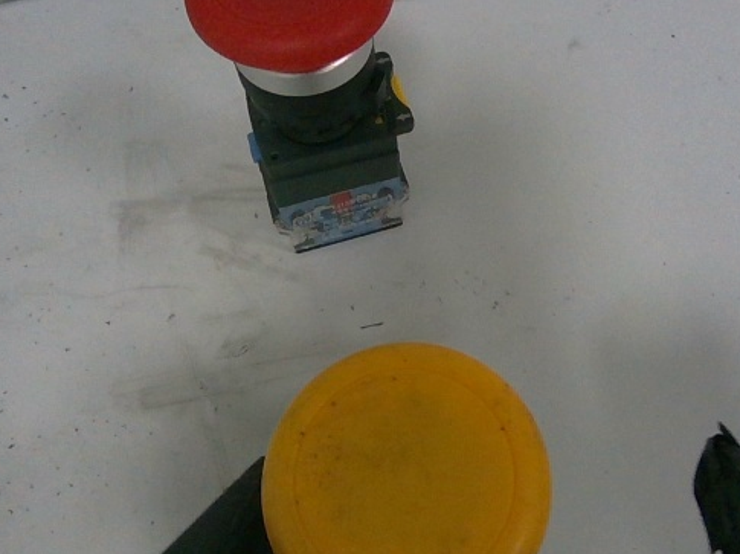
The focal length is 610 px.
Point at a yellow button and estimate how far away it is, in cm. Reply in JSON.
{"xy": [406, 475], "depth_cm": 7.8}
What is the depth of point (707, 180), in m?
0.182
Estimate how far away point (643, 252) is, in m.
0.173
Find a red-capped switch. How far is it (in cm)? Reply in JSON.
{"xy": [295, 14], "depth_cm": 10.9}
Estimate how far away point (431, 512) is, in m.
0.076
